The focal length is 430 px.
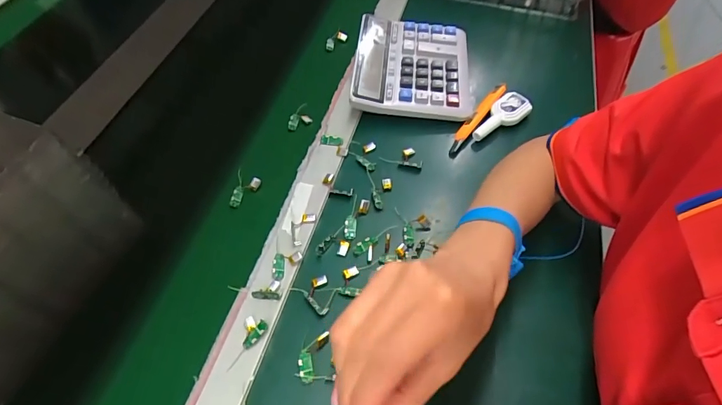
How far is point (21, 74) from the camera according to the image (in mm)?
1102

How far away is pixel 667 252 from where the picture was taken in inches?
10.46

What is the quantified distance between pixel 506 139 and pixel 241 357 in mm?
388

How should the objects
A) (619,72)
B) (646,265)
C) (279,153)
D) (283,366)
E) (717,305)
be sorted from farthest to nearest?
(619,72) → (279,153) → (283,366) → (646,265) → (717,305)

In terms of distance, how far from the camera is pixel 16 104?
3.818 ft

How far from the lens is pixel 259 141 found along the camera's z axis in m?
0.902

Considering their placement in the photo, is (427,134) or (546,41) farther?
(546,41)

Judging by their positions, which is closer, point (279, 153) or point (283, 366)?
point (283, 366)

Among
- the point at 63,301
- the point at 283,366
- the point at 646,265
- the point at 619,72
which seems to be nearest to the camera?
the point at 646,265

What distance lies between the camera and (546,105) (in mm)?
691

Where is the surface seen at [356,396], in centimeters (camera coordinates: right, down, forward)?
(-0.2, 9.6, 21.8)

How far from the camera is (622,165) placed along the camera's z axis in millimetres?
323

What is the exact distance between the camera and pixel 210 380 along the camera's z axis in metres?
0.395

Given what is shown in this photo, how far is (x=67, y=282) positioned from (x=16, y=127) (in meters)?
0.157

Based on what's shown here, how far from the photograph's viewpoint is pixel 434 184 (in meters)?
0.506

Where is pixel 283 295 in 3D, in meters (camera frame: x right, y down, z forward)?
(-0.076, 0.091, 0.429)

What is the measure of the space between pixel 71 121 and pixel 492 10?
1100 mm

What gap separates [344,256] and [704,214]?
31.1cm

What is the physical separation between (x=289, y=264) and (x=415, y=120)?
0.241 metres

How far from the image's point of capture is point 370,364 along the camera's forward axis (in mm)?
217

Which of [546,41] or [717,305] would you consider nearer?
[717,305]

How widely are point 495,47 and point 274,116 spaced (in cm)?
44.9

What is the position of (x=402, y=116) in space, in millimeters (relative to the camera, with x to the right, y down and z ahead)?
(53, -110, 544)
